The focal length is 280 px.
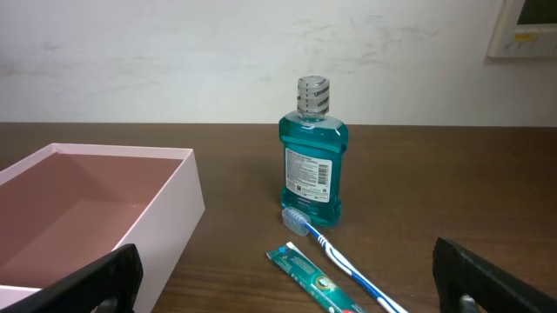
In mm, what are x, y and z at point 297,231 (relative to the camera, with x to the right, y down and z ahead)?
(25, 90, 334)

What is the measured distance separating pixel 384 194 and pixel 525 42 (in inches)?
15.77

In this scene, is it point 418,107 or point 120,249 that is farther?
point 418,107

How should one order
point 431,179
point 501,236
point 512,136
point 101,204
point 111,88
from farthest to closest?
point 111,88, point 512,136, point 431,179, point 101,204, point 501,236

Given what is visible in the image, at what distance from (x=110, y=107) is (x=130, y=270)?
0.680 metres

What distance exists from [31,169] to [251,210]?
0.267 metres

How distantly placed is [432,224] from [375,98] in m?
0.321

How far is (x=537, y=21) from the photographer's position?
482 millimetres

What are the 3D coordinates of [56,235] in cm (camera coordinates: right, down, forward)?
(-27.3, 9.9, 34.6)

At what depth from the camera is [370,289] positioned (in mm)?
263

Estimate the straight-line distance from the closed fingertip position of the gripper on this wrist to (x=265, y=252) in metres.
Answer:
0.232

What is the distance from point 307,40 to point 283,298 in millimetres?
459

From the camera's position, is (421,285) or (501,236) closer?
(421,285)

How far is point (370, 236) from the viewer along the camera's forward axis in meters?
0.331

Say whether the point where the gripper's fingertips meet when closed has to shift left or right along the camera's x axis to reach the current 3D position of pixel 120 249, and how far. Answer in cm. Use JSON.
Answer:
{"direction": "left", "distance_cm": 4.7}

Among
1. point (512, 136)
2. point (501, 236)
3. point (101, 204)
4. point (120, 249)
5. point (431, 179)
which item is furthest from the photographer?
point (512, 136)

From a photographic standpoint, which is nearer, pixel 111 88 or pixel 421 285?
pixel 421 285

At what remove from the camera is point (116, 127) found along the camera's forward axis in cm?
64.6

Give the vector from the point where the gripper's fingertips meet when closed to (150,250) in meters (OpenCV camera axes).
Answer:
(-0.114, 0.051, 0.159)

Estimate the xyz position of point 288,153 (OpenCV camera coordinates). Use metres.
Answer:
(0.014, -0.002, 0.321)

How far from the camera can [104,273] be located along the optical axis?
0.072 meters

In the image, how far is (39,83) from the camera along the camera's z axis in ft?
2.093

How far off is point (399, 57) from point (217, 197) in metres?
0.434

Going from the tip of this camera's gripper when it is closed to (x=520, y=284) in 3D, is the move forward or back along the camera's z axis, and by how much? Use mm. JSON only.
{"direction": "back", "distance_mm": 31}

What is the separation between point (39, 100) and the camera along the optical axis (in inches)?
25.90

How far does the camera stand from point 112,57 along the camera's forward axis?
1.952 ft

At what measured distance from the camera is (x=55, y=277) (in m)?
0.292
